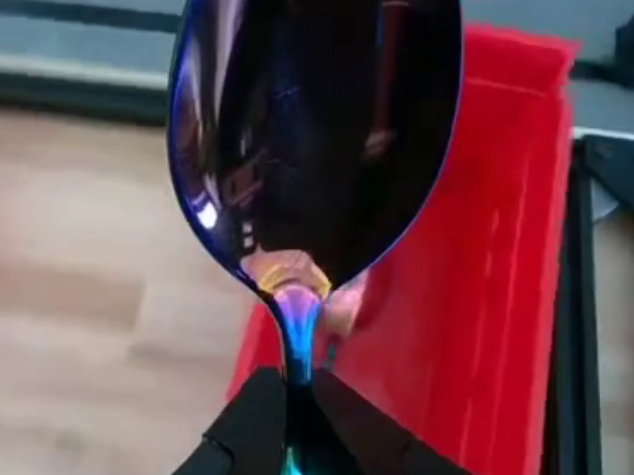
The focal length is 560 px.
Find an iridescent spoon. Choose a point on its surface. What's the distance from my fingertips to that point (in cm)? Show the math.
Where the fingertips would meet: pixel (297, 394), depth ≈ 10.9 cm
Iridescent spoon: pixel (317, 72), depth ≈ 10.2 cm
Forward = object depth − fingertip depth = 10.2 − 10.9 = -0.7 cm
Right of the fingertips ≈ 0.3 cm
Down from the fingertips ≈ -6.1 cm
Total distance = √(forward² + right² + down²) = √((-0.7)² + 0.3² + (-6.1)²) = 6.1 cm
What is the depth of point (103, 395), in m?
0.288
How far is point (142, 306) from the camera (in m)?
0.305
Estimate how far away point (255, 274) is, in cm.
10.3
